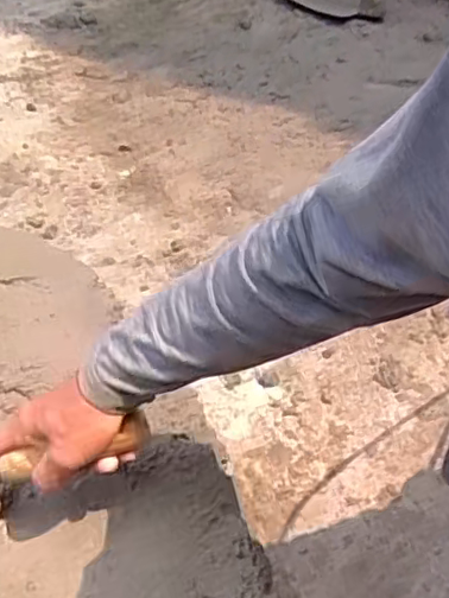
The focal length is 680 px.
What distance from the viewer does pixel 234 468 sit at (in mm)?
670

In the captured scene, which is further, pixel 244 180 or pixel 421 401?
pixel 244 180

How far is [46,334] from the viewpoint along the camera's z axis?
77.7cm

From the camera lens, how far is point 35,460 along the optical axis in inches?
21.93

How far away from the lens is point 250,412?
721 mm

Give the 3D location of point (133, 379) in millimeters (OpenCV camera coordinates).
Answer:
(-65, 58, 506)

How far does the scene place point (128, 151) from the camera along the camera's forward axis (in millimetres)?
1080

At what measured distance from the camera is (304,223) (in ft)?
1.318

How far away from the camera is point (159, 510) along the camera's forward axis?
0.608 meters

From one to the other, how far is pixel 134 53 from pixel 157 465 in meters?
1.136

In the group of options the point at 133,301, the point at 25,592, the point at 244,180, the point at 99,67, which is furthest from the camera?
the point at 99,67

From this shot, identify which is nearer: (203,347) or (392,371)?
(203,347)

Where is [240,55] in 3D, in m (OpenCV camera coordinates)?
(0.039, -0.557, 1.545)

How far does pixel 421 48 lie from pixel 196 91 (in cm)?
55.5

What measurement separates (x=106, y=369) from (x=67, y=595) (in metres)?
0.195

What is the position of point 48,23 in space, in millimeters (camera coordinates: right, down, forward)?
(-403, -639, 1606)

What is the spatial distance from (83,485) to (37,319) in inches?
9.32

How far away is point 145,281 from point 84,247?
0.349ft

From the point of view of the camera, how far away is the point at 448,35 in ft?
5.178

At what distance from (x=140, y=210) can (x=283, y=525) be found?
0.500 m

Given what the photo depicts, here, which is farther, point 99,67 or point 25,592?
point 99,67

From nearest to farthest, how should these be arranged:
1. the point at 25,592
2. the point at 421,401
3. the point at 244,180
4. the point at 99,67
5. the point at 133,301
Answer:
the point at 25,592 < the point at 421,401 < the point at 133,301 < the point at 244,180 < the point at 99,67

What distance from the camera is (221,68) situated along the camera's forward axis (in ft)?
4.825
